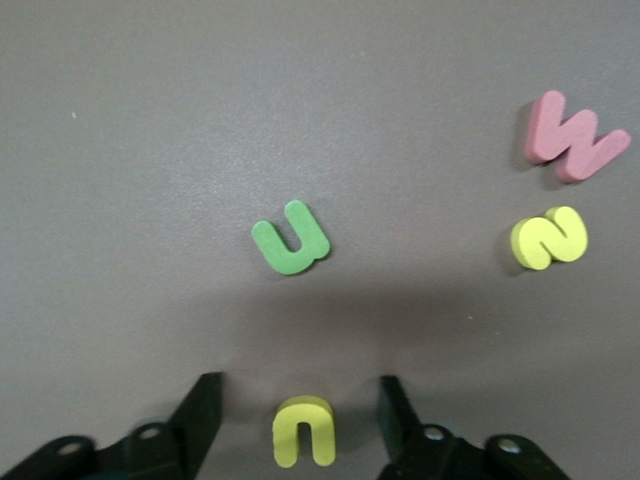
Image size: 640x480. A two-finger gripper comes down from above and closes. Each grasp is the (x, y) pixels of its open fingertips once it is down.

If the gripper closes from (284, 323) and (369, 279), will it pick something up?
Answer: No

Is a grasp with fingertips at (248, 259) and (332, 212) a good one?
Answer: Yes

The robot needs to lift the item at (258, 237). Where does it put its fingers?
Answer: [[243, 273], [342, 206]]

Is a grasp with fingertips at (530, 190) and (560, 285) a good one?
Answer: Yes

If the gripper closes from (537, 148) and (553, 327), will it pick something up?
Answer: No

